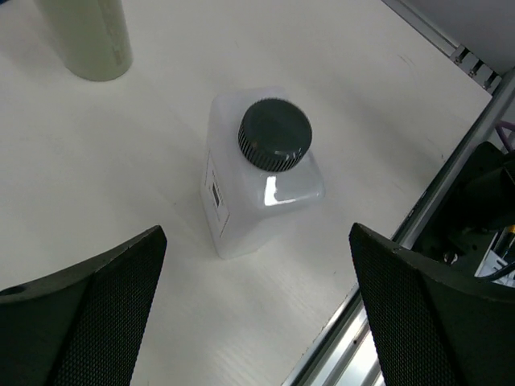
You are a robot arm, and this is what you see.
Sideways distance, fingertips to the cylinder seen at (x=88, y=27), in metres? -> Best guess: 0.146 metres to the left.
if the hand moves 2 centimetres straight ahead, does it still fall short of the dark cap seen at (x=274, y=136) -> Yes.
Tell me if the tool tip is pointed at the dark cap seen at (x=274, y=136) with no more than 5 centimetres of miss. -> Yes.
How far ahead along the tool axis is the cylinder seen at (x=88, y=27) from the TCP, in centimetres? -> Roughly 20.4 centimetres ahead of the tips.
